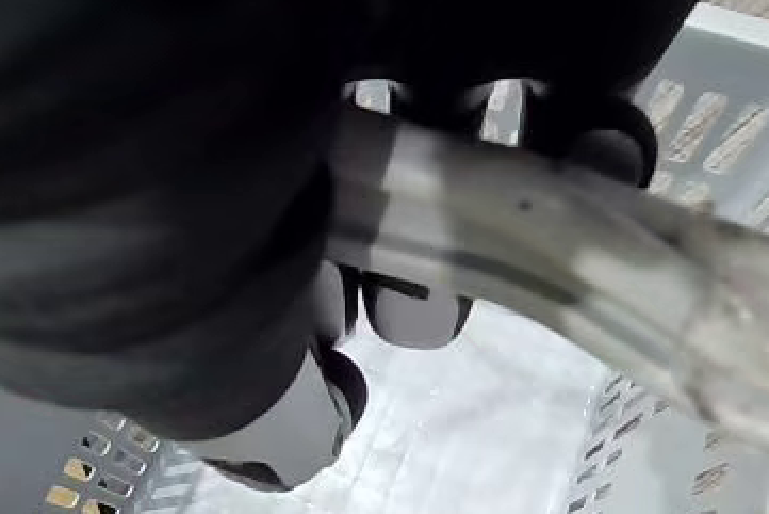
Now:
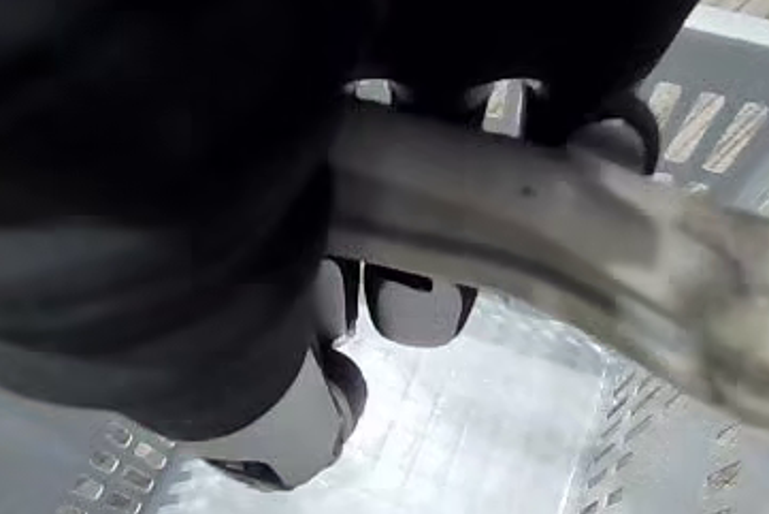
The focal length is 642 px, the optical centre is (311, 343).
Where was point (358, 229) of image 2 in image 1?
on the gripper
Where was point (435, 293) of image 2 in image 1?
on the gripper
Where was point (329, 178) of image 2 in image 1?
on the gripper
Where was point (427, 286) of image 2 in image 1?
on the gripper
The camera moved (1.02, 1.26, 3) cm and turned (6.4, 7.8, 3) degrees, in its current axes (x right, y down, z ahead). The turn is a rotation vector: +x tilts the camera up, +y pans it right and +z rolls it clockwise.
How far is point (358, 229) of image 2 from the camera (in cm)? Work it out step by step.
Match in image 1: it moves with the camera, so can't triangulate
Depth ≈ 7.7 cm
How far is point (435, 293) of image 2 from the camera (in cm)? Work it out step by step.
Match in image 1: it moves with the camera, so can't triangulate
Depth ≈ 11.1 cm
